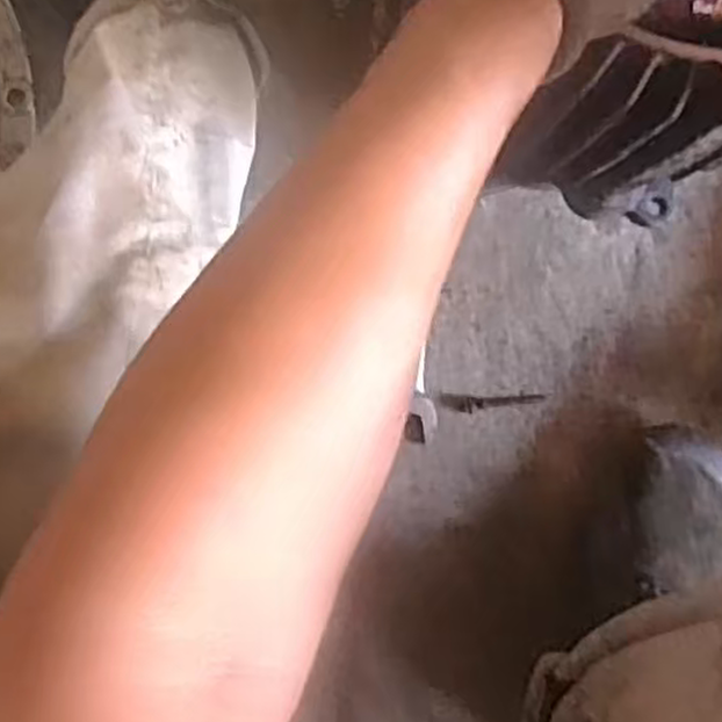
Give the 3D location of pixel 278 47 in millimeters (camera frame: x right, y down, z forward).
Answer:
(-67, -251, 659)

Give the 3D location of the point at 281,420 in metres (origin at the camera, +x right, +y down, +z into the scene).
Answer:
(-0.023, 0.015, 0.230)

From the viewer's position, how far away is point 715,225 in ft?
2.19

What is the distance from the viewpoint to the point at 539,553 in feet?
2.16

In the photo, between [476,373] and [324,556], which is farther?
[476,373]

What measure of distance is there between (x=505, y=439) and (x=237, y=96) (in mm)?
309

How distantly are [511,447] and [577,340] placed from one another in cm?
9.0

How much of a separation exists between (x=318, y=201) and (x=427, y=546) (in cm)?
44.3

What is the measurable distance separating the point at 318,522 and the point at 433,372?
41.0cm

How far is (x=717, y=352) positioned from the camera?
65.3 centimetres

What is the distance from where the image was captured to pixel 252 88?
0.55 meters

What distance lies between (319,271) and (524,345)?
1.401 feet

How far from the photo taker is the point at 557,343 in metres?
0.65

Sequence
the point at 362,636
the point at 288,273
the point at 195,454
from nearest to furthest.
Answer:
the point at 195,454 < the point at 288,273 < the point at 362,636

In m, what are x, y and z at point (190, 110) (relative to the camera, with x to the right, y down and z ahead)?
(-0.111, -0.163, 0.530)

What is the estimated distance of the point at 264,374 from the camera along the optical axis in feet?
0.75

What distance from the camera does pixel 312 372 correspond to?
23.8cm

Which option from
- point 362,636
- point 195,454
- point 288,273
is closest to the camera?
point 195,454

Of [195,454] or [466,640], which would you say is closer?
[195,454]

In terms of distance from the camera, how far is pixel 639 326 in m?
0.66

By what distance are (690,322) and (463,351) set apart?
155mm

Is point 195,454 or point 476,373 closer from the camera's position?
point 195,454

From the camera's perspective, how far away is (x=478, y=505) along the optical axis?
0.65 meters
